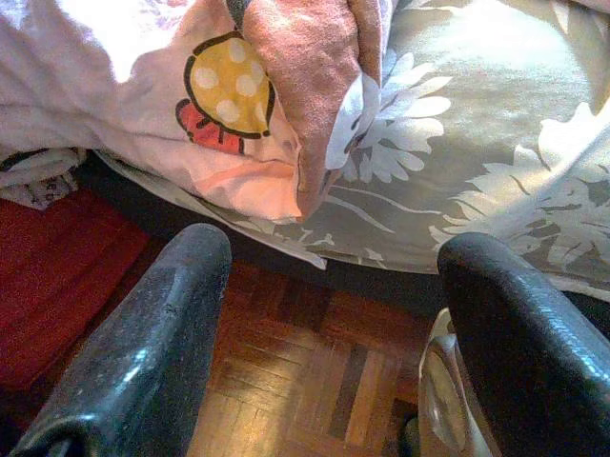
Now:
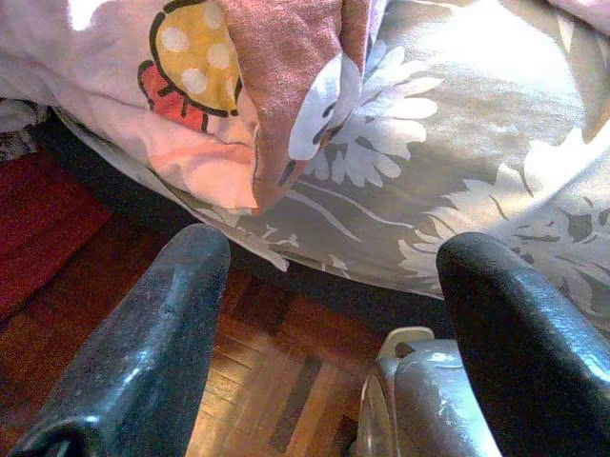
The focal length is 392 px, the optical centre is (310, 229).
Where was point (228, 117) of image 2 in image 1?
[261, 138]
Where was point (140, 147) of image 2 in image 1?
[184, 175]
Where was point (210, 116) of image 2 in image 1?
[245, 140]
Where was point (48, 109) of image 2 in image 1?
[87, 151]
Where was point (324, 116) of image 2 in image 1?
[352, 129]
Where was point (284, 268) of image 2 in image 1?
[323, 267]
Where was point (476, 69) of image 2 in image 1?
[481, 63]
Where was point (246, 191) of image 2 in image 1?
[288, 202]
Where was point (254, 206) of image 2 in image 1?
[299, 214]
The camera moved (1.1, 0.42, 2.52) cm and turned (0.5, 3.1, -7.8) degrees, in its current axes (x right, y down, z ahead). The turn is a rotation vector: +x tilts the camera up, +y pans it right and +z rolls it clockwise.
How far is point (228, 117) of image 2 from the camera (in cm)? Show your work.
In image 1: (261, 138)
Lens distortion: small
Without the rotation = (261, 138) rotated by (-0.5, -3.1, 7.8) degrees = (252, 134)
Shift in x = 252 - 228 = 24 px
Pixels from centre = 252 - 310 = -58 px
Depth = (focal length * move right - pixels from centre * move ahead) / shift = (392 * 1.1 - (-58) * 2.52) / 24 = (431.2 - (-146.16)) / 24 = 577.36 / 24 = 24.1 cm
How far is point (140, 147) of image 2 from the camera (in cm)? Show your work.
In image 1: (184, 175)
Lens distortion: small
Without the rotation = (184, 175) rotated by (-0.5, -3.1, 7.8) degrees = (169, 159)
Shift in x = 169 - 140 = 29 px
Pixels from centre = 169 - 310 = -141 px
Depth = (focal length * move right - pixels from centre * move ahead) / shift = (392 * 1.1 - (-141) * 2.52) / 29 = (431.2 - (-355.32)) / 29 = 786.52 / 29 = 27.1 cm
